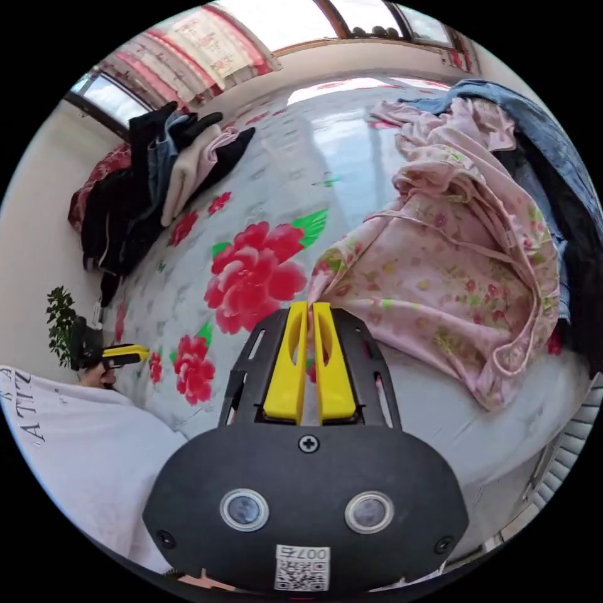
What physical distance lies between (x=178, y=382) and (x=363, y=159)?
728 mm

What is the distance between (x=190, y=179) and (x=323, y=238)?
1.873ft

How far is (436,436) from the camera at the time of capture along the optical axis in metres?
0.155

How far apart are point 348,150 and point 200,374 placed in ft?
2.198

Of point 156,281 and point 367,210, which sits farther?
point 156,281

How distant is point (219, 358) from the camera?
1.089 feet

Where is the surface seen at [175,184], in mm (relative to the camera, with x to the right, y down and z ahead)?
(-454, -447, 458)

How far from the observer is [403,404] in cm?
18.7

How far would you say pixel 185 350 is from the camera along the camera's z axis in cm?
38.2

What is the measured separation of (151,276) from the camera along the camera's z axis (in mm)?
589

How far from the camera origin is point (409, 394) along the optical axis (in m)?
0.187

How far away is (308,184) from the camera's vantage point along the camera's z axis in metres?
0.361

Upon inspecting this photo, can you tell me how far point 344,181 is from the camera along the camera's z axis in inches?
12.76

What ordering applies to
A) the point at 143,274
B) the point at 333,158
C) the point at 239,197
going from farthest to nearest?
the point at 143,274, the point at 239,197, the point at 333,158

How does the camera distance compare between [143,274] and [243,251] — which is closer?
[243,251]

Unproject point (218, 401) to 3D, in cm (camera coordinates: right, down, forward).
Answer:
(-16.5, 19.0, 31.0)

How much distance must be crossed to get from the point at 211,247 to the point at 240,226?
0.348 feet

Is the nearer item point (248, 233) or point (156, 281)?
point (248, 233)

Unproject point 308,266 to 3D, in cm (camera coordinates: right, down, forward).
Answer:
(1.4, -7.1, 30.1)

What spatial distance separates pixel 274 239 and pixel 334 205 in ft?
0.459

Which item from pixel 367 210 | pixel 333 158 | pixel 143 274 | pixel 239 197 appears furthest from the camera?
pixel 143 274

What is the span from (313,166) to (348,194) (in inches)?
6.45

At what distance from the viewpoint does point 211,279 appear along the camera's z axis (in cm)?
39.8
